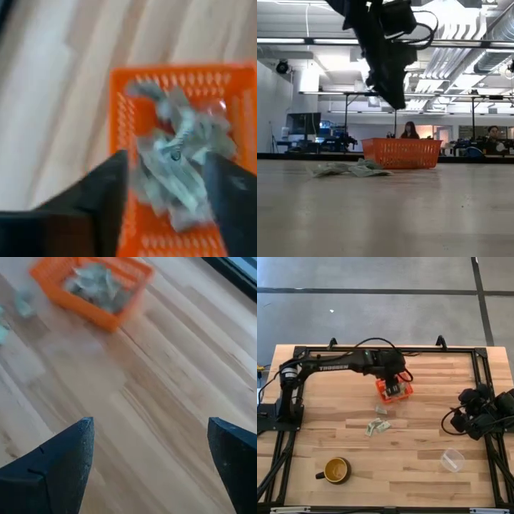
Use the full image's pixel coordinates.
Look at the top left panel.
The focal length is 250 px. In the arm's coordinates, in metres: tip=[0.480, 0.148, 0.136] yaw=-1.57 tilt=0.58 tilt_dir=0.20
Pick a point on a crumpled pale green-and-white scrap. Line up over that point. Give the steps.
Crumpled pale green-and-white scrap: at (168, 188)
Where the gripper would land: (175, 170)
Gap right in the image: about -0.006 m
Gap up in the image: about -0.015 m
Image right, in the arm's axes = (cos(yaw), sin(yaw)) = (cos(-1.57), sin(-1.57)) = (0.001, -1.000)
Image up, in the arm's axes = (-sin(yaw), cos(yaw)) = (1.000, 0.001)
Move = gap right * image right + gap up * image up = -0.006 * (0.001, -1.000) + (-0.015) * (1.000, 0.001) = (-0.015, 0.006) m
Goal = tip + move = (0.480, 0.148) + (-0.015, 0.006) = (0.465, 0.154) m
Length of the move = sqrt((-0.015)^2 + 0.006^2) = 0.016 m
Lined up before the move (within 0.02 m)? 0.016 < 0.02, so yes
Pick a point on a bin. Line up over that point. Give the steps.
Bin: at (119, 112)
Where the gripper would land: (175, 170)
Gap right in the image: about -0.042 m
Gap up in the image: about 0.044 m
Image right, in the arm's axes = (cos(yaw), sin(yaw)) = (cos(-1.57), sin(-1.57)) = (0.001, -1.000)
Image up, in the arm's axes = (-sin(yaw), cos(yaw)) = (1.000, 0.001)
Move = gap right * image right + gap up * image up = -0.042 * (0.001, -1.000) + 0.044 * (1.000, 0.001) = (0.044, 0.042) m
Goal = tip + move = (0.480, 0.148) + (0.044, 0.042) = (0.524, 0.190) m
Length of the move = sqrt(0.044^2 + 0.042^2) = 0.061 m
Lined up before the move (within 0.02 m)? 0.061 >= 0.02, so no
